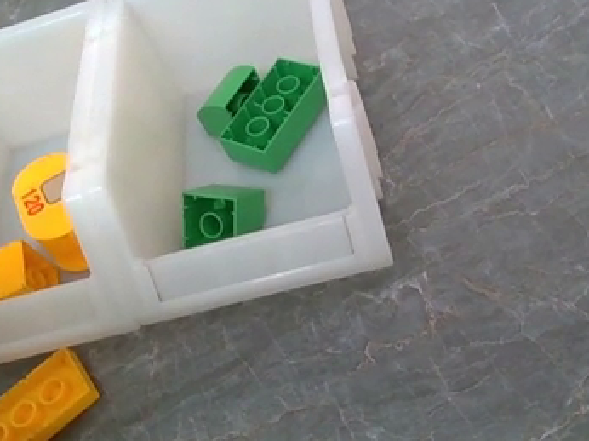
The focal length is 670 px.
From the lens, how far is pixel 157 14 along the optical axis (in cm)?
37.7

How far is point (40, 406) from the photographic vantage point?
1.072 ft

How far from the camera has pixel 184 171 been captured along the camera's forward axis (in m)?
0.39

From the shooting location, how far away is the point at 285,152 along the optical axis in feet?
1.20

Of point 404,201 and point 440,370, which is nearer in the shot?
point 440,370

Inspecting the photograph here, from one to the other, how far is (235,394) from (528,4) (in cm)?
27.8

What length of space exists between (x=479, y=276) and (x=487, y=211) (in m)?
0.04

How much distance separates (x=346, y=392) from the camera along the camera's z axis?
290 mm

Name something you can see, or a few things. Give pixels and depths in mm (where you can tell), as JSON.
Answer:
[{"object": "orange ring", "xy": [45, 201]}, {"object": "green bin", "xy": [266, 113], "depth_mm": 368}]

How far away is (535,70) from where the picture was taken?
1.170ft

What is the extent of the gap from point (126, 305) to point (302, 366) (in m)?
0.08

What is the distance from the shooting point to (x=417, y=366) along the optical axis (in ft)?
0.94

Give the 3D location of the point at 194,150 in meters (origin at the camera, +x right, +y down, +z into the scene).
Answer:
(-0.057, -0.040, 0.396)

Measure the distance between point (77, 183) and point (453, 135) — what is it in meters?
0.19

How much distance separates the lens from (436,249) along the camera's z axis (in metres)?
0.32

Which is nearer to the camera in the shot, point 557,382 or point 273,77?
point 557,382

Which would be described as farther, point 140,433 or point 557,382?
point 140,433

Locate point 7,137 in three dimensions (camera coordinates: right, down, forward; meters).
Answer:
(-0.180, -0.052, 0.443)
